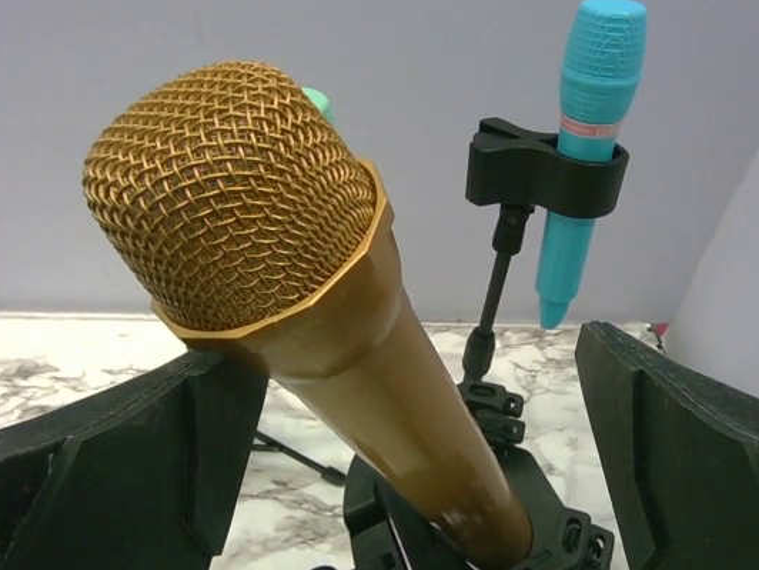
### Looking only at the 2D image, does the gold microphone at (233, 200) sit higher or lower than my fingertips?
higher

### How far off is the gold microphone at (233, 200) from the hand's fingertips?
~77 mm

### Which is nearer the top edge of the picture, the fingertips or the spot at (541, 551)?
the fingertips

